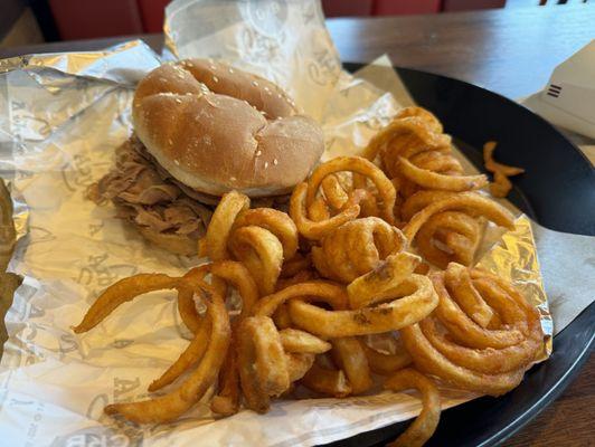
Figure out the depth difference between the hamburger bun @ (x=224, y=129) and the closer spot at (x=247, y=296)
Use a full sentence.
Relative to the spot at (x=247, y=296), the hamburger bun @ (x=224, y=129) is further back by 52 mm.
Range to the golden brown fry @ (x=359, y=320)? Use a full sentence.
The camera's distance to the golden brown fry @ (x=359, y=320) comes out to 276 mm.
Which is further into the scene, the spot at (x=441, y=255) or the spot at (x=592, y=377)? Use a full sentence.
Checking the spot at (x=441, y=255) against the spot at (x=592, y=377), the farther from the camera turns out to be the spot at (x=441, y=255).
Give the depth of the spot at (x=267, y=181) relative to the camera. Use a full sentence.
From the lens, the spot at (x=267, y=181) is about 348 mm away.
